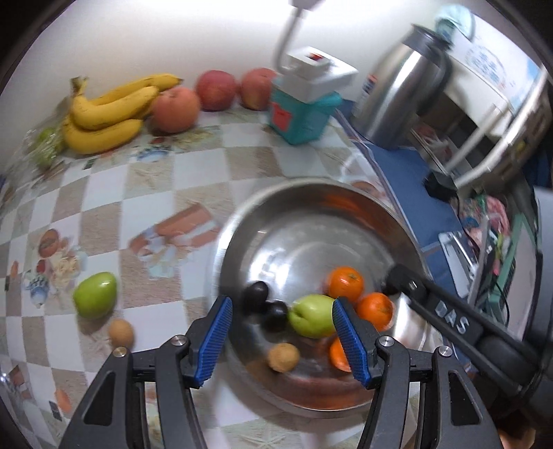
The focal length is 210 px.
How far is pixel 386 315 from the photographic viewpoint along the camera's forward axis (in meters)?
0.172

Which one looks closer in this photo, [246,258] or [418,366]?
[418,366]

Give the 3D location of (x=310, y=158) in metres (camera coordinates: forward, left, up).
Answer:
(0.284, -0.044, 0.121)

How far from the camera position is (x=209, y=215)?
212 mm

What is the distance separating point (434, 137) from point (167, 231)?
0.632m

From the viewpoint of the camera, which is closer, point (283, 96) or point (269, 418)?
point (269, 418)

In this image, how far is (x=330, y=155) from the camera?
0.975 feet

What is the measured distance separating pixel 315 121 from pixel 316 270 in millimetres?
202

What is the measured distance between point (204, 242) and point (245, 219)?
0.164 feet

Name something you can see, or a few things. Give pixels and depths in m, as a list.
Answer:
- green fruit [311, 319]: 0.154 m

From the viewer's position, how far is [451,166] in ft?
1.203

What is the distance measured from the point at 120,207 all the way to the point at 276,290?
7.85 inches

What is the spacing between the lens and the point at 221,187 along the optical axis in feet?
0.754

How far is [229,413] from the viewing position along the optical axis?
138 millimetres

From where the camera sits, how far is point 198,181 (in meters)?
0.226

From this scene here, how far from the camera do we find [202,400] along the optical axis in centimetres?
13.9

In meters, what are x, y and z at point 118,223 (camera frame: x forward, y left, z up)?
(0.184, 0.177, 0.022)

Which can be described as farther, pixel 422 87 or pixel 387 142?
pixel 387 142
